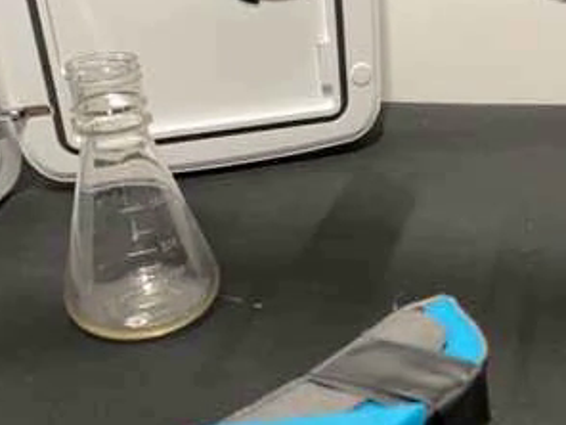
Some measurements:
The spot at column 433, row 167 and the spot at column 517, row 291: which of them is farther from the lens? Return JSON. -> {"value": "spot at column 433, row 167"}
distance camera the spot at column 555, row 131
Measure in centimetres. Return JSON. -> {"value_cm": 63.3}
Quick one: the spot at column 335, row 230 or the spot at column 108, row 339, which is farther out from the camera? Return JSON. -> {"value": "spot at column 335, row 230"}
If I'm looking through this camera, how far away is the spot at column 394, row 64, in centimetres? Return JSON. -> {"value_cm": 70.9}
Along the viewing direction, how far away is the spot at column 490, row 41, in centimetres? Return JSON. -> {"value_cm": 68.0}
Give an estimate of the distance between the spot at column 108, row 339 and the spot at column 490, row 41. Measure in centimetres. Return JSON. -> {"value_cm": 41.1}
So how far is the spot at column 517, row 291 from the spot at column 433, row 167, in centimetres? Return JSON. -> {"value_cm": 18.0}
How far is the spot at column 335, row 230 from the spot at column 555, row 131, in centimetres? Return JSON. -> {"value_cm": 22.3}
